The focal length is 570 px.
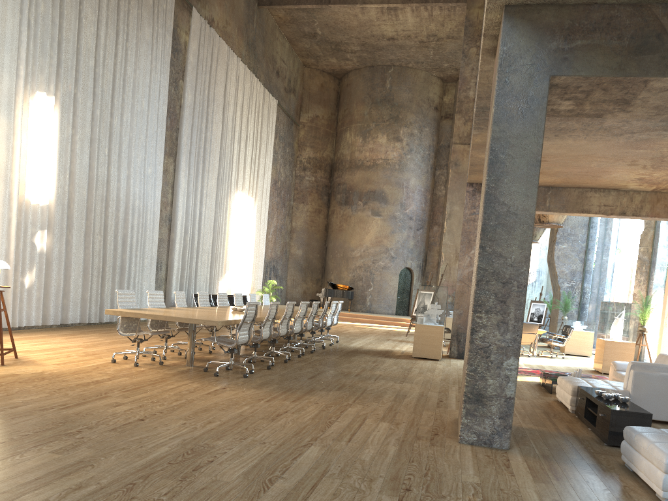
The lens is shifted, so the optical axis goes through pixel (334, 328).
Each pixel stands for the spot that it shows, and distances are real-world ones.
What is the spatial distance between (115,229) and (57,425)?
9.60 meters

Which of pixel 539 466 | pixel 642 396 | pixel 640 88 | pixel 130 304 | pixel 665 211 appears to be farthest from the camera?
pixel 665 211

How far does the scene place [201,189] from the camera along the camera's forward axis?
1738 cm

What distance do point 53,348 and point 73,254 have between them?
141 inches

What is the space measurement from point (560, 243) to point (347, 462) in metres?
16.0

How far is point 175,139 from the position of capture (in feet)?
52.0

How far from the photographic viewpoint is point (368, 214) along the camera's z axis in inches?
1040

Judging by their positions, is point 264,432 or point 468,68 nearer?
point 264,432

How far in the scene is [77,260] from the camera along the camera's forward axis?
12045mm

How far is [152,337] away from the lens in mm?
11572

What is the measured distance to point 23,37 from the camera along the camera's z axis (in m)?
10.00

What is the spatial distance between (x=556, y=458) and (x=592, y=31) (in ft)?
11.9

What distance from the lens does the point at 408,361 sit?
11.4 meters

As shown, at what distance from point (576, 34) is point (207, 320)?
499 centimetres

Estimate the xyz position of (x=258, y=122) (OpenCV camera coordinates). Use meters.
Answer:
(-2.84, -7.65, 21.39)

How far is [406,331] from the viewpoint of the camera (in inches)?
829

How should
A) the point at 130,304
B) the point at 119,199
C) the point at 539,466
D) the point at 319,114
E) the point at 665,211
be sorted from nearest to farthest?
1. the point at 539,466
2. the point at 130,304
3. the point at 665,211
4. the point at 119,199
5. the point at 319,114

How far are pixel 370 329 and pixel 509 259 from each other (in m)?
15.0

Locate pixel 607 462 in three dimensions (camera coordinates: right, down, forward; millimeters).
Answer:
(2381, 1167, 4987)

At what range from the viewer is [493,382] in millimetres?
5112

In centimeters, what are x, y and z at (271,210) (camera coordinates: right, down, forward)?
(-267, -499, 2430)

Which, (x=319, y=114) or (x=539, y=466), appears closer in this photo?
(x=539, y=466)

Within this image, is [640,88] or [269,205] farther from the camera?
[269,205]
